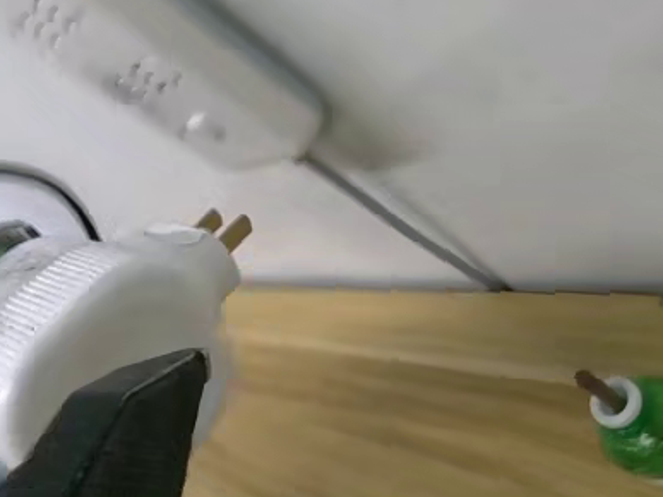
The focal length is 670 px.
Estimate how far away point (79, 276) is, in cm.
13.8
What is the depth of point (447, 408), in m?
0.41
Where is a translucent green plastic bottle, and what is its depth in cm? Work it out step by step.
Pixel: (655, 437)
Endpoints: (652, 377), (652, 480)
Span in pixels = 480 - 377 = 103 px
Physical span ≈ 4.2 cm
Depth = focal length × physical span / span in pixels = 670 × 4.2 / 103 = 27.3 cm
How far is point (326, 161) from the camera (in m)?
0.36
